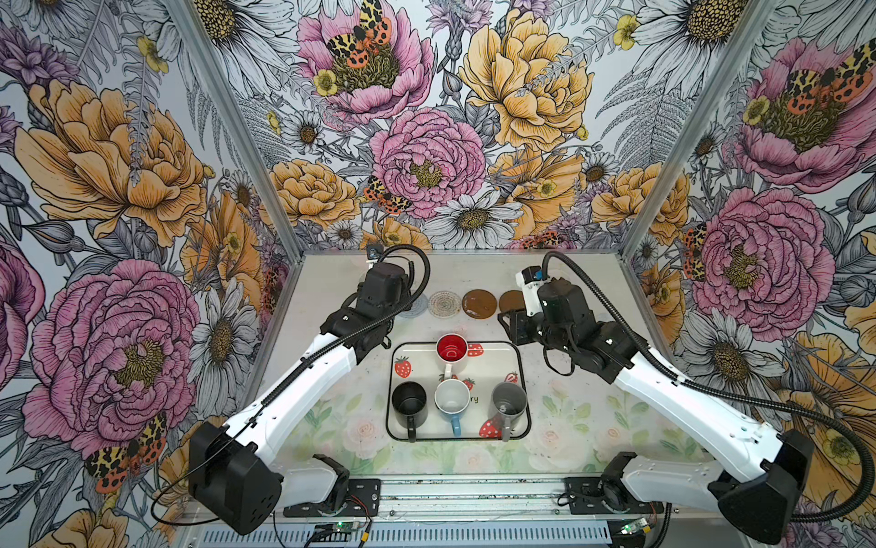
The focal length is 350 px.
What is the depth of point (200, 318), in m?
0.794
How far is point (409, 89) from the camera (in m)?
0.877
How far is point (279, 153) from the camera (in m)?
0.998
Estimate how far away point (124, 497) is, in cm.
60.6
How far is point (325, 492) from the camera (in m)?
0.624
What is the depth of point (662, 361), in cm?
48.5
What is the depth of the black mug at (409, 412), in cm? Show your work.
Actual size ≈ 13.2 cm
Edges: (409, 381), (409, 442)
Size in pixels = 442 - 381 = 61 px
Depth = focal length * actual size / size in pixels = 350 * 13.2 / 61 = 75.7 cm
